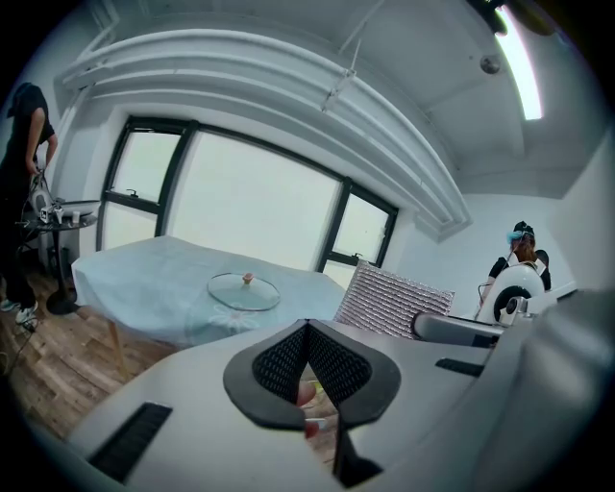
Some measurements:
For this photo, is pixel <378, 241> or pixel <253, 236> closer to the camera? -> pixel <253, 236>
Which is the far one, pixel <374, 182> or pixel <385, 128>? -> pixel <374, 182>
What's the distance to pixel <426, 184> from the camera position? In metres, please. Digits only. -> 1.32
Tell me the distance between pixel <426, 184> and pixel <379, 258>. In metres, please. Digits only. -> 1.11
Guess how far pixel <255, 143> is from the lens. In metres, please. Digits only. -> 1.20
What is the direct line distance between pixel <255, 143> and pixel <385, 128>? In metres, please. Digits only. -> 1.18
